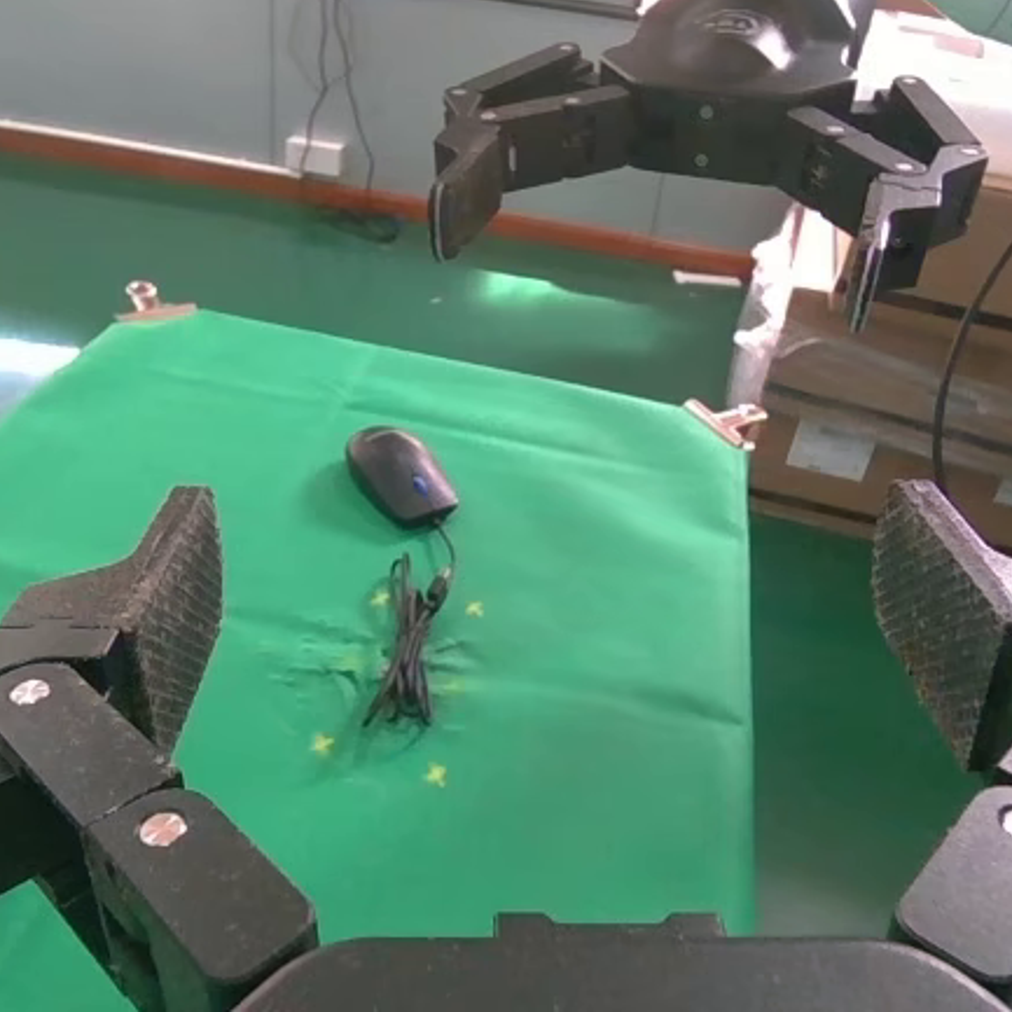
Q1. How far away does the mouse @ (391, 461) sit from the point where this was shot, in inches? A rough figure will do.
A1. The mouse @ (391, 461) sits about 29 in away.

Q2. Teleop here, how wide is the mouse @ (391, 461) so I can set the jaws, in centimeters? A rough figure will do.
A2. Approximately 5 cm.

